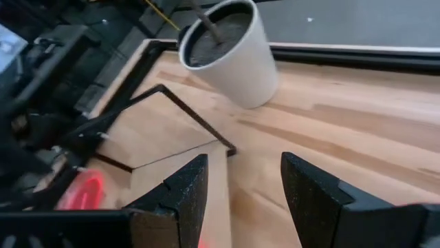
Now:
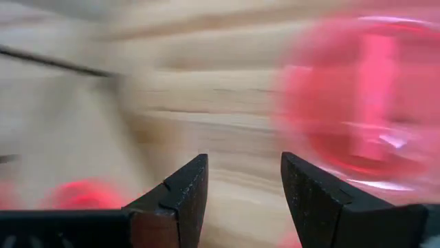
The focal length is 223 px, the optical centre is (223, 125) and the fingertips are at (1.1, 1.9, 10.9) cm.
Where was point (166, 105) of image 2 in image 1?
[263, 190]
